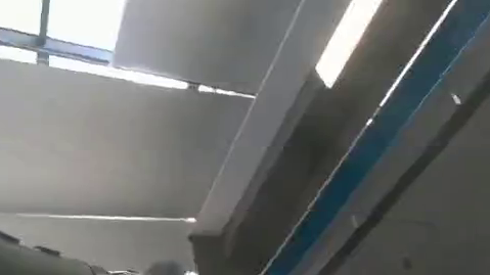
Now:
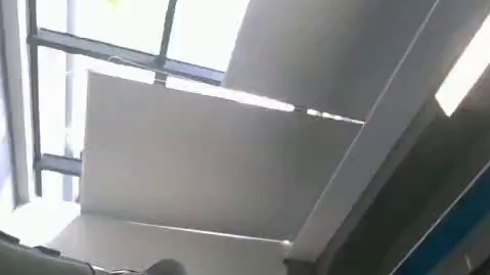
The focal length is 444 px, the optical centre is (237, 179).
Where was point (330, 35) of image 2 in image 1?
[217, 11]
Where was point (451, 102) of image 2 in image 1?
[330, 74]
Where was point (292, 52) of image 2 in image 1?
[180, 29]
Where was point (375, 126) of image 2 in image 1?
[265, 100]
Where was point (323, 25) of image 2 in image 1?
[209, 1]
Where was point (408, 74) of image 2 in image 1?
[292, 48]
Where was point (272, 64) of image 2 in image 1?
[161, 42]
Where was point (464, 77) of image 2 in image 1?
[340, 50]
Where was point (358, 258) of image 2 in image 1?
[259, 227]
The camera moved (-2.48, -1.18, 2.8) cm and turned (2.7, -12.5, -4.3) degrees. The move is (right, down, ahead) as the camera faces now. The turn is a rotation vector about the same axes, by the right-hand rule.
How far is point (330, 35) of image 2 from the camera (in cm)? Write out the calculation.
In image 1: (217, 11)
Lens distortion: small
Without the rotation = (217, 11) rotated by (-2.7, 12.5, 4.3) degrees = (326, 35)
Disparity in x = 326 - 330 = -4 px, too small to triangulate
Estimated depth ≈ 284.1 cm
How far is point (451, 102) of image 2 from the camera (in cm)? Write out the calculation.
In image 1: (330, 74)
Lens distortion: small
Without the rotation = (330, 74) rotated by (-2.7, 12.5, 4.3) degrees = (444, 100)
Disparity in x = 444 - 451 = -7 px, too small to triangulate
Estimated depth ≈ 195.0 cm
